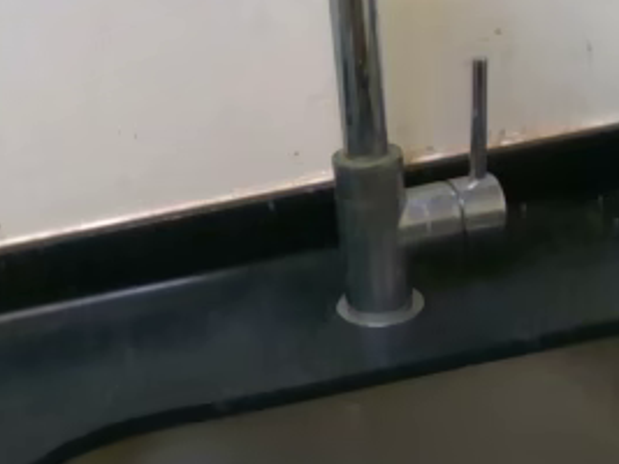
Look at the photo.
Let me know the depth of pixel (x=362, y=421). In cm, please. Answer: The camera is 38.2 cm from pixel (x=362, y=421).
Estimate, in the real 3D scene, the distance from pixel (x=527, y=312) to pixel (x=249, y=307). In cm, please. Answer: approx 15.6 cm
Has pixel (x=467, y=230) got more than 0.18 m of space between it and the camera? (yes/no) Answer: yes
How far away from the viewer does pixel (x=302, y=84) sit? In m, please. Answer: Approximately 0.483 m.
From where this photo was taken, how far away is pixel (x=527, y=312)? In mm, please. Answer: Depth: 423 mm.
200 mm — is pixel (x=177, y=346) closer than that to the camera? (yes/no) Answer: no
